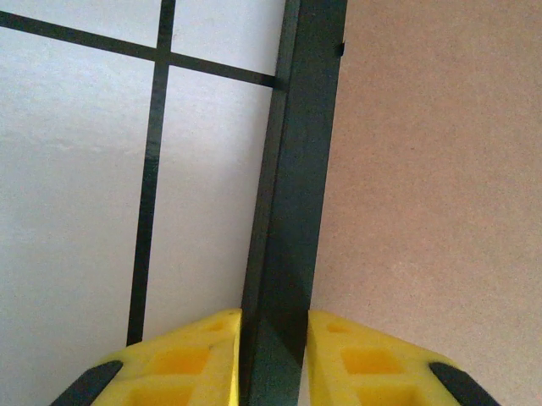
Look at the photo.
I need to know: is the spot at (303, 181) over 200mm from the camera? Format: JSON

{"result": false}

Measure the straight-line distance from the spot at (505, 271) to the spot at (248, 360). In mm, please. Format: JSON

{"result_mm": 112}

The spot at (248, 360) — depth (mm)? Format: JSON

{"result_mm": 90}

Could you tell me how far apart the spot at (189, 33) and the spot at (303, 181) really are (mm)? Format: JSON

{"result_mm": 55}

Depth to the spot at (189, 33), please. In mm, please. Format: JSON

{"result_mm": 97}

